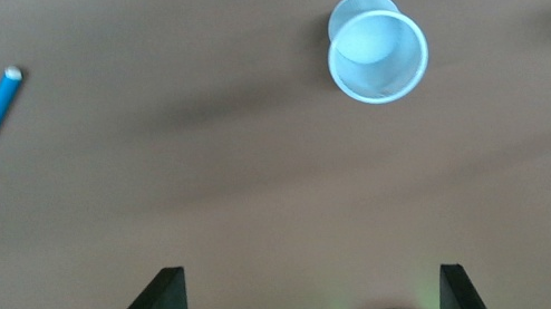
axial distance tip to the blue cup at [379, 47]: 33.3 centimetres
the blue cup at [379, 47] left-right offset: right 5.7 centimetres
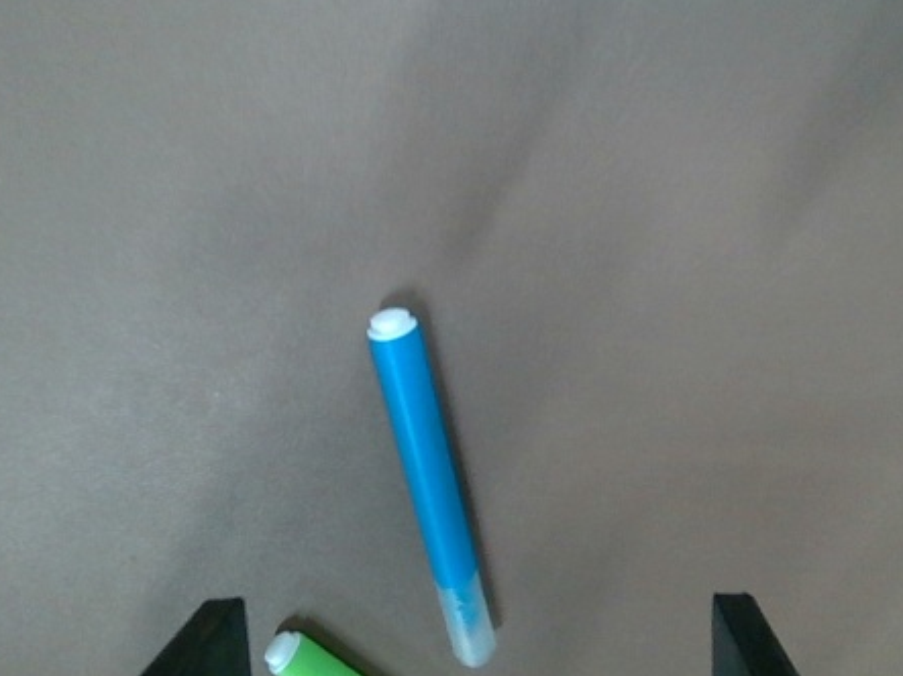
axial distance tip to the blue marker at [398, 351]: 7.8 centimetres
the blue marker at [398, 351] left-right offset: left 2.8 centimetres
